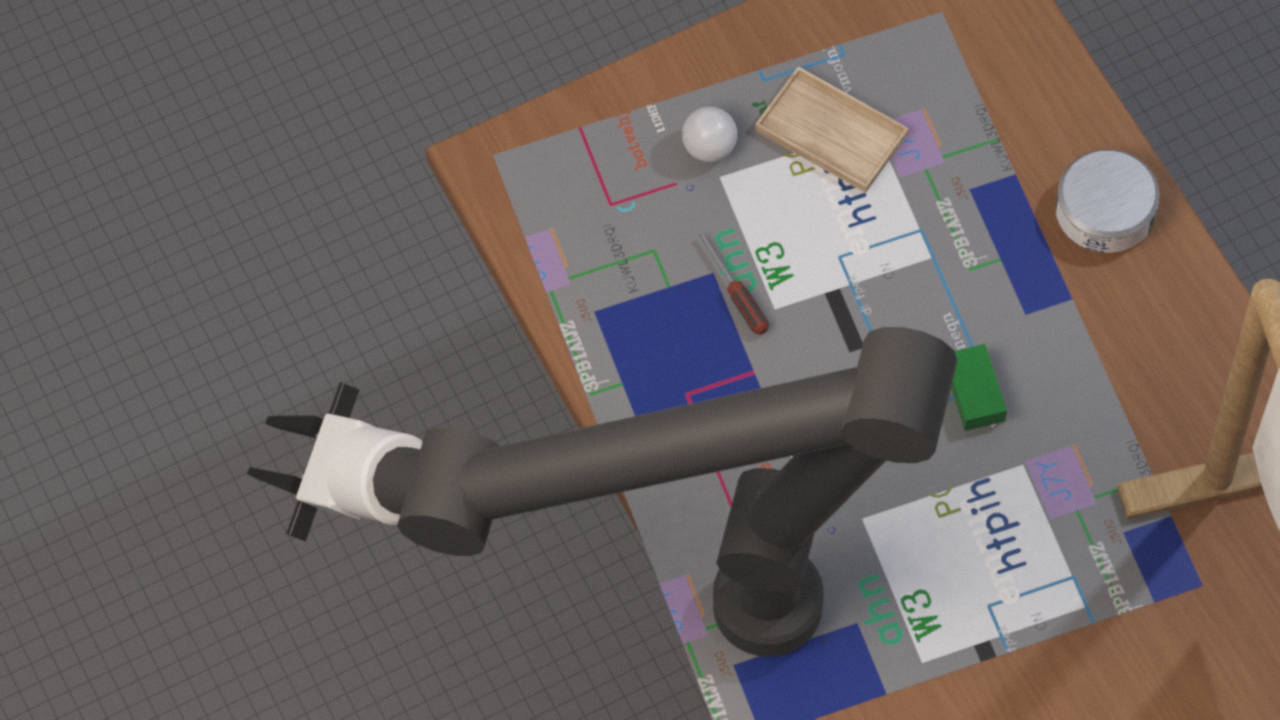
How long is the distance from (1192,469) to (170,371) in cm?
131.8

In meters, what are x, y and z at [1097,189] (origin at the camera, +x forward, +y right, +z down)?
(3.298, 0.384, -0.143)

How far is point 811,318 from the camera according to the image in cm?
328.8

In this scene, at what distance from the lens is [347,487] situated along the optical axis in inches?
117.49

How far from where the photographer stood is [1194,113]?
13.907 ft

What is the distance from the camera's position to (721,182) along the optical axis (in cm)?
334.6

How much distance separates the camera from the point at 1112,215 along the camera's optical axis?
3287 mm

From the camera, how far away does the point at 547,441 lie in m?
2.878

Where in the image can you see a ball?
[709,134]

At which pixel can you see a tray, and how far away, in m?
[831,129], 3.364 m

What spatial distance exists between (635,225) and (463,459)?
479 mm

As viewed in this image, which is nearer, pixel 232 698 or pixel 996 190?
pixel 996 190

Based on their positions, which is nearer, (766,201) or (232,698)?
(766,201)

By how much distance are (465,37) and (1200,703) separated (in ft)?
4.813

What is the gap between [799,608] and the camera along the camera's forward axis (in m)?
3.136

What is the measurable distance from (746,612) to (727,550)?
14.3 centimetres

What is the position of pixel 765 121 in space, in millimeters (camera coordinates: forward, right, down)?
(3368, 107, -204)

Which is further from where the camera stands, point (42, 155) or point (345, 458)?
point (42, 155)

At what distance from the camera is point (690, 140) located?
10.908ft
